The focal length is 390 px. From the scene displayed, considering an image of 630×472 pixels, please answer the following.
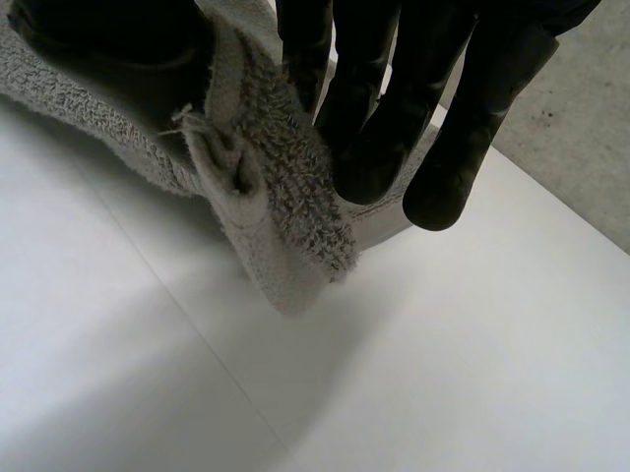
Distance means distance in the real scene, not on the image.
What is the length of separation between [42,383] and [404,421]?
15.2 centimetres

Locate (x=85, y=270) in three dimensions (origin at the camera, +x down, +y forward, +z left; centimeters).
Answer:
(1.6, 16.3, 9.6)

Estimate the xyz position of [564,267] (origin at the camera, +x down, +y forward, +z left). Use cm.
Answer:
(3.6, 39.0, -25.7)

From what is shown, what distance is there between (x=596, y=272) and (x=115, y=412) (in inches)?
18.69

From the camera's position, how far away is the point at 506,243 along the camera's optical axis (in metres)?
0.369

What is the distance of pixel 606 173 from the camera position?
49.8cm

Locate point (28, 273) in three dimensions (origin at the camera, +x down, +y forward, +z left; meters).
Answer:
(0.016, 0.152, 0.112)

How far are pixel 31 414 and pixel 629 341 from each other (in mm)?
438

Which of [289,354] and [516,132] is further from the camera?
[516,132]

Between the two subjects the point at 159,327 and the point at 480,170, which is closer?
the point at 159,327

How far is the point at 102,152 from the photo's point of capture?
209mm

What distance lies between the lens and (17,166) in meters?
0.182

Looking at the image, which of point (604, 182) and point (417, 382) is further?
point (604, 182)

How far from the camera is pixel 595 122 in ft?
1.611

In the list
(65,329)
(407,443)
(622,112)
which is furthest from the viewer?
(622,112)

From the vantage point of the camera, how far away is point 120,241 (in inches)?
7.08

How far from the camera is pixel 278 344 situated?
0.182 metres

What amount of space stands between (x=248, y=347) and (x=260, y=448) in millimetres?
42

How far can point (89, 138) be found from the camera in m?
0.212

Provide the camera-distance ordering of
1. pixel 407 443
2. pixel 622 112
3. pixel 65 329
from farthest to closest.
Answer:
pixel 622 112
pixel 407 443
pixel 65 329

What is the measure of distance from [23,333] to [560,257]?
0.453 metres

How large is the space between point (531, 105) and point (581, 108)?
59 mm

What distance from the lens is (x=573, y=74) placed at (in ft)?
1.611
